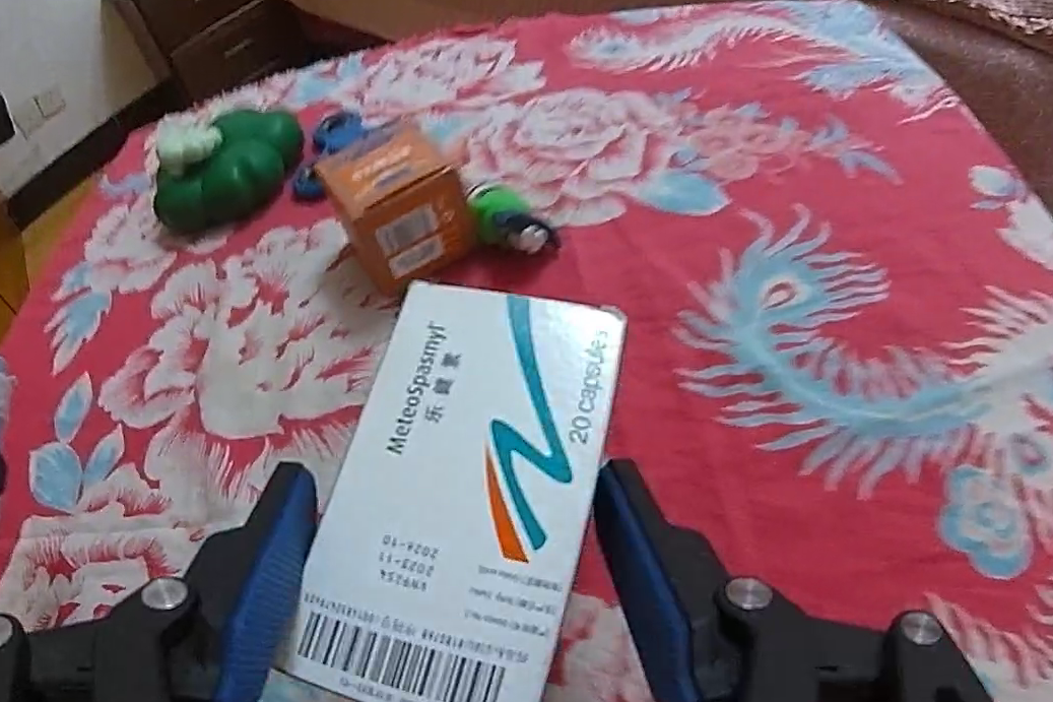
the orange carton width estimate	0.04 meters
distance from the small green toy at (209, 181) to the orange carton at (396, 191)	0.14 meters
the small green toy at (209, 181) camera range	0.31 meters
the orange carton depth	0.22 meters
